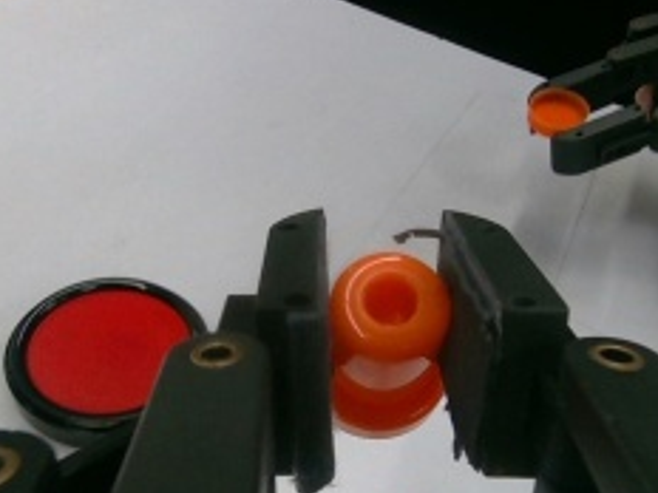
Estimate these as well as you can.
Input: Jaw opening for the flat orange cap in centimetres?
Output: 2.6 cm
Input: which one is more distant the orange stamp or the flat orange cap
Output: the flat orange cap
